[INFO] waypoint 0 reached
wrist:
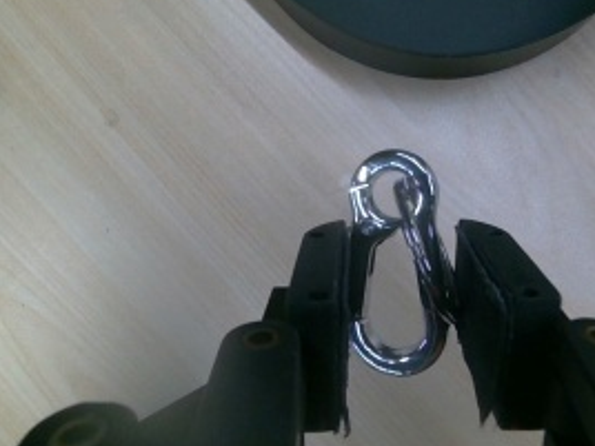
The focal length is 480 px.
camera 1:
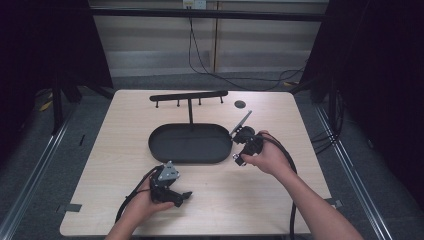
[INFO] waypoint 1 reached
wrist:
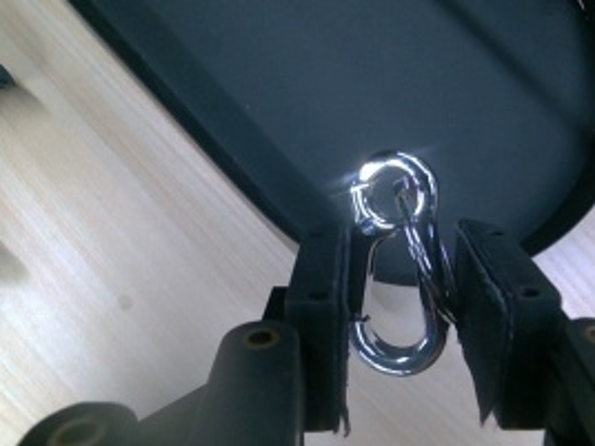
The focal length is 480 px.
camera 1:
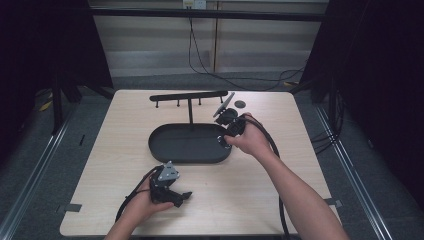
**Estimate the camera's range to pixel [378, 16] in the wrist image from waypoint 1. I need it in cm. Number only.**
19.5

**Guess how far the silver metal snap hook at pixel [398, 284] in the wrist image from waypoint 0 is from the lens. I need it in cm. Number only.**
17.4

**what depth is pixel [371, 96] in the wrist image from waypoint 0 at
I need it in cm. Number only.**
17.3

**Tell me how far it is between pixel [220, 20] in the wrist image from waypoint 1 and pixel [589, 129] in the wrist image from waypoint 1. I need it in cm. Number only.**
15.7

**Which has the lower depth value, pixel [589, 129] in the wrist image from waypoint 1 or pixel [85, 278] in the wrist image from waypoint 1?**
pixel [589, 129] in the wrist image from waypoint 1

